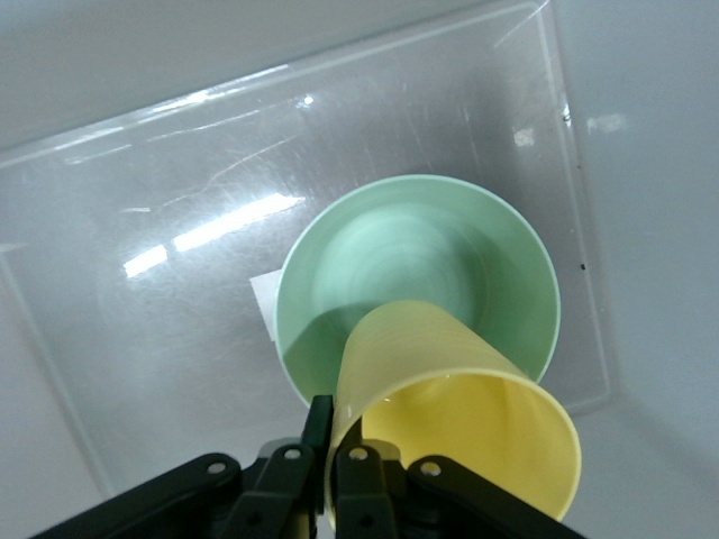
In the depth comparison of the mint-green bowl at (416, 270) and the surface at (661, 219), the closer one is the surface at (661, 219).
